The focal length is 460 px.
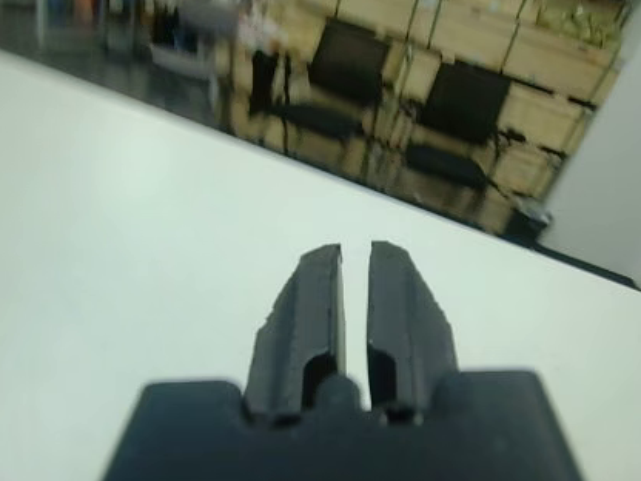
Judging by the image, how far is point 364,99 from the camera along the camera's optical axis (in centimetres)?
260.8

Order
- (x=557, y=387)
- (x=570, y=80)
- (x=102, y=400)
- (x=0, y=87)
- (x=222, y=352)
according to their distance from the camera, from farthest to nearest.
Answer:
(x=570, y=80) → (x=0, y=87) → (x=557, y=387) → (x=222, y=352) → (x=102, y=400)

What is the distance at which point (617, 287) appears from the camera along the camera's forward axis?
63.8 centimetres

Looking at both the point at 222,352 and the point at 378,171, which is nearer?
the point at 222,352

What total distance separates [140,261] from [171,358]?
0.372 feet

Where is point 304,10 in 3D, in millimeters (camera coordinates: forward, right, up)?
(2747, -88, 1324)

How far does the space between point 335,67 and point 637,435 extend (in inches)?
98.23

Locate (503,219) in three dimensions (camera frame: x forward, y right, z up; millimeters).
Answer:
(2747, 1119, 129)

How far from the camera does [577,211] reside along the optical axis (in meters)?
2.539

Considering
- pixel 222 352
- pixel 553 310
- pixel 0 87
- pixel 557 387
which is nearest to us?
pixel 222 352

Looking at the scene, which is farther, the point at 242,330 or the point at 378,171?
the point at 378,171

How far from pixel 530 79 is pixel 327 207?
7.849 ft

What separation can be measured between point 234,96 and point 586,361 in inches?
105.58

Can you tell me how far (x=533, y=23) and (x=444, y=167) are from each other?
93.8cm

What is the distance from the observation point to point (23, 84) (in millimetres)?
657

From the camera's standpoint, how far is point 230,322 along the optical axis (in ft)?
1.134

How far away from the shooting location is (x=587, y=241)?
256.7 cm

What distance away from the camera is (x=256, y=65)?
2497mm

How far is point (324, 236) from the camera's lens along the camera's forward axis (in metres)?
0.514

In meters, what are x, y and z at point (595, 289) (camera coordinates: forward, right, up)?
(0.615, 0.387, -0.068)

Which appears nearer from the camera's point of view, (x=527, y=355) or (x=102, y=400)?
(x=102, y=400)

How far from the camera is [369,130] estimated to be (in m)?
2.708

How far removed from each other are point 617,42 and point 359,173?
1.520 m
